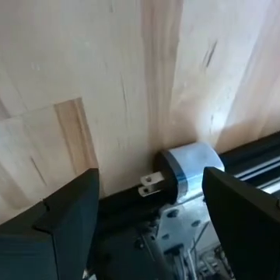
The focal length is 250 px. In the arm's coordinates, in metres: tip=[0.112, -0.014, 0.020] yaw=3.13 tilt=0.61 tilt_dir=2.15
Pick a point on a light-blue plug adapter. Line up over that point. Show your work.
Light-blue plug adapter: pixel (191, 171)
Where the gripper would land: (127, 123)
Offset right in the image ~ 0.032 m
Offset up in the image ~ -0.033 m
Image right, in the arm's axes = (cos(yaw), sin(yaw)) = (cos(3.13), sin(3.13)) = (-1.000, 0.012)
Image up, in the arm's axes = (-sin(yaw), cos(yaw)) = (-0.012, -1.000)
Move = offset right * image right + offset up * image up = 0.032 * (-1.000, 0.012) + (-0.033) * (-0.012, -1.000) = (-0.032, 0.033) m
Goal = tip + move = (0.112, -0.014) + (-0.032, 0.033) = (0.080, 0.019) m
Length of the move = sqrt((-0.032)**2 + 0.033**2) = 0.046 m
Lined up to begin with (within 0.02 m)? 0.046 >= 0.02, so no
